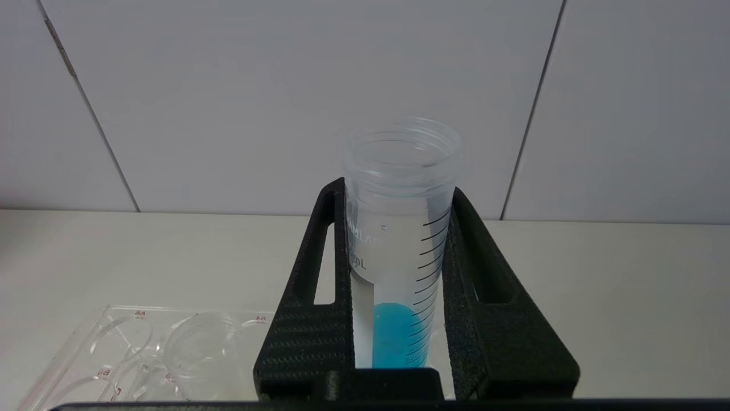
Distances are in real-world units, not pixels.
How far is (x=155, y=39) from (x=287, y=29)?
0.11m

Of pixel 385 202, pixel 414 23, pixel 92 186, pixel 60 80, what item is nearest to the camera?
pixel 385 202

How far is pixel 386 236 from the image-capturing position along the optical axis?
0.10 meters

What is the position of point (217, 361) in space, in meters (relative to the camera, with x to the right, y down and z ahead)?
(-0.107, 0.118, 0.273)

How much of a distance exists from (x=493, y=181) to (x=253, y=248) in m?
0.25

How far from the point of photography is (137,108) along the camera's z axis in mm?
337

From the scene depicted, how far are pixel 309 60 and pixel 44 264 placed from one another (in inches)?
12.69

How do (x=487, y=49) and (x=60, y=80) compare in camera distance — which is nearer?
(x=487, y=49)

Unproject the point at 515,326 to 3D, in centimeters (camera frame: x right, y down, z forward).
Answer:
(3.0, 2.4, 7.2)

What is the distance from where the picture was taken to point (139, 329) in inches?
11.79

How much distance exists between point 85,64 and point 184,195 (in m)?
0.15

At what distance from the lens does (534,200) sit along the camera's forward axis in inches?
14.95

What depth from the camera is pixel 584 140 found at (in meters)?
0.34

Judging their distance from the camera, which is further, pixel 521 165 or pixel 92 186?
pixel 92 186

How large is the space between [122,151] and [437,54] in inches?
12.47

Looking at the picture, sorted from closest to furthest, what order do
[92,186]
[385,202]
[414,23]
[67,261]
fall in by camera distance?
1. [385,202]
2. [414,23]
3. [67,261]
4. [92,186]

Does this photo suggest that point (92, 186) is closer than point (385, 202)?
No

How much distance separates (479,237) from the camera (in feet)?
0.32

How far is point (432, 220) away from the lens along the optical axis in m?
0.10

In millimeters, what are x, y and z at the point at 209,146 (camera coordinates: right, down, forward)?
(-148, -54, 358)

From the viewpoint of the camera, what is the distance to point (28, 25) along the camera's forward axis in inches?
11.65

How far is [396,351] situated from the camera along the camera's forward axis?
4.78 inches

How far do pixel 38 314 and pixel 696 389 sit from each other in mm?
515
